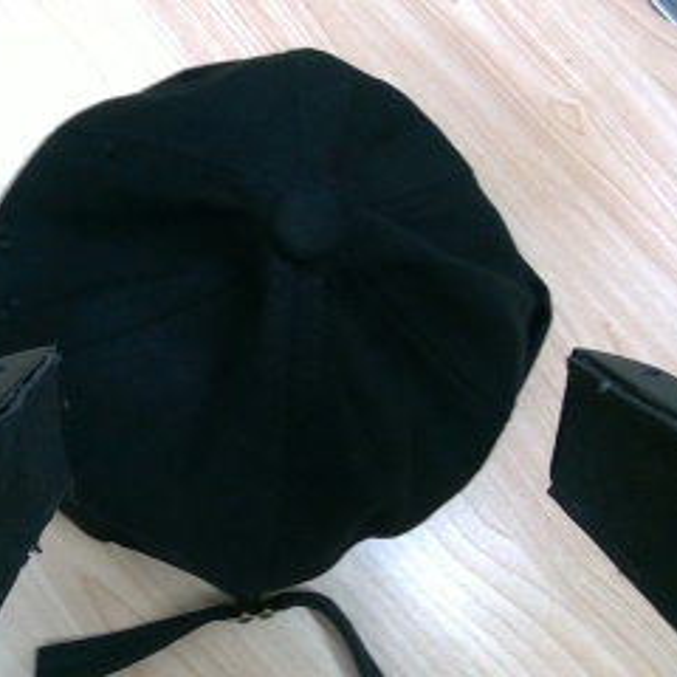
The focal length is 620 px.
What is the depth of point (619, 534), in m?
0.08
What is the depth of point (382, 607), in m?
0.23
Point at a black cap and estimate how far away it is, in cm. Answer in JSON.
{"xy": [246, 244], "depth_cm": 14.3}
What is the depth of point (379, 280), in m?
0.15
